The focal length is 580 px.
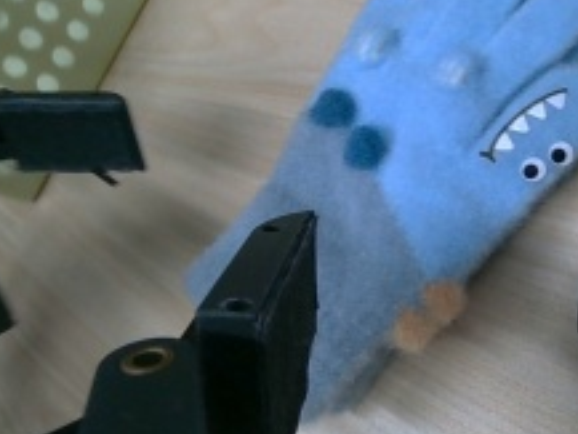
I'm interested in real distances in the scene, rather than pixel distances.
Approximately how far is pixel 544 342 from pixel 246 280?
3.10 inches

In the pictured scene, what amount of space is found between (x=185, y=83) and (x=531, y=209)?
0.176m

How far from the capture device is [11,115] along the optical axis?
7.19 inches

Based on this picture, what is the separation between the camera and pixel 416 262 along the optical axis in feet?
0.451

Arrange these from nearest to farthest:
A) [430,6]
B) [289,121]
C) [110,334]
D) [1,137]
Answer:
[430,6]
[1,137]
[289,121]
[110,334]

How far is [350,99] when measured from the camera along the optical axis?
0.160 metres

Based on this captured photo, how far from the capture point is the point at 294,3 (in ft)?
0.764

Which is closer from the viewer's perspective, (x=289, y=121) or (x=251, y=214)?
(x=251, y=214)

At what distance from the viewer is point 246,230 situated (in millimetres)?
161

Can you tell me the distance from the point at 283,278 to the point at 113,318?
0.568ft

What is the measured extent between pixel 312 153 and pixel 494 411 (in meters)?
0.082

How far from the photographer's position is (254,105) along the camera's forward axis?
227 millimetres

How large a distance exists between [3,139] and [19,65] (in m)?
0.120

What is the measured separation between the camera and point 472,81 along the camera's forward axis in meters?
0.143

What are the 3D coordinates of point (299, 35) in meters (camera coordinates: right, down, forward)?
(0.005, -0.069, 0.223)

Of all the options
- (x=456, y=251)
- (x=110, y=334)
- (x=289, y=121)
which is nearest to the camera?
(x=456, y=251)

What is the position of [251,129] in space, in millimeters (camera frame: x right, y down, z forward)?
(-13, -33, 222)

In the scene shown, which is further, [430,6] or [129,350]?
[430,6]

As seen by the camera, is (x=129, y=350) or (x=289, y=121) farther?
(x=289, y=121)

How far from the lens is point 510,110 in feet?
0.445

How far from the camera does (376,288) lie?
0.458 ft

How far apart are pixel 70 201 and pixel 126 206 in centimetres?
4.9

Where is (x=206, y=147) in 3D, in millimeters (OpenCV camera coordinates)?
(-31, -27, 238)
